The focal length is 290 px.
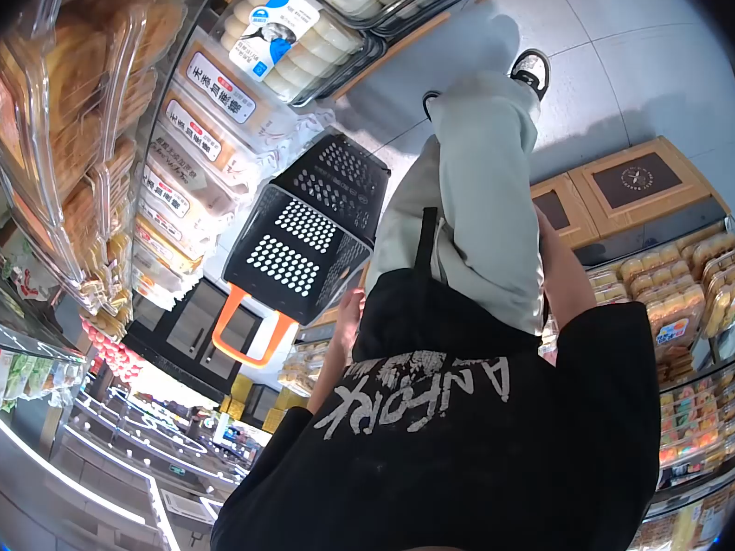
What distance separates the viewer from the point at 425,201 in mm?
489

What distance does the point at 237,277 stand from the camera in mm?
968

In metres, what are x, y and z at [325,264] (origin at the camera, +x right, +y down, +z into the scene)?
(-0.175, -0.047, 1.188)

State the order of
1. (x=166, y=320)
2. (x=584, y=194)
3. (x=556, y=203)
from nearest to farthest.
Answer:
(x=584, y=194) < (x=556, y=203) < (x=166, y=320)

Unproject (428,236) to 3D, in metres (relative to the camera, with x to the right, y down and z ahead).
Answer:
(0.096, -0.062, 0.443)

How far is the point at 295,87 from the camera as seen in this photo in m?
0.31

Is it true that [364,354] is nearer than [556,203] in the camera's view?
Yes

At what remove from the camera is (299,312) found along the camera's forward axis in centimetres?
105.2

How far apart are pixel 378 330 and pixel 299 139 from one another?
326 mm

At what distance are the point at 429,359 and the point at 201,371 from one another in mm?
2233

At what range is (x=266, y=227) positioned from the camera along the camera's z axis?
3.513 ft

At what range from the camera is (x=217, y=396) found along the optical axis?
195.3cm

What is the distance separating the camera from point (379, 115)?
38.24 inches

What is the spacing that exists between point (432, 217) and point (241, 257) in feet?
2.50

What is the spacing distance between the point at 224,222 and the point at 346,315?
0.31 m

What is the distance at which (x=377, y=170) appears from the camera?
1.07m

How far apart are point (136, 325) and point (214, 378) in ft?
2.54

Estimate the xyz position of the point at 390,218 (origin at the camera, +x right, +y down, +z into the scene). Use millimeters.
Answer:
(42, -104, 512)

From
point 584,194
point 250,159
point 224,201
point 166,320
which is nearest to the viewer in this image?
point 250,159

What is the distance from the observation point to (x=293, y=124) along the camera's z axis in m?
0.38

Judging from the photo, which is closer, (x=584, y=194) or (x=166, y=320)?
(x=584, y=194)

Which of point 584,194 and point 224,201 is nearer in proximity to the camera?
point 224,201

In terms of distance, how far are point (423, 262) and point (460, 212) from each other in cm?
9.9
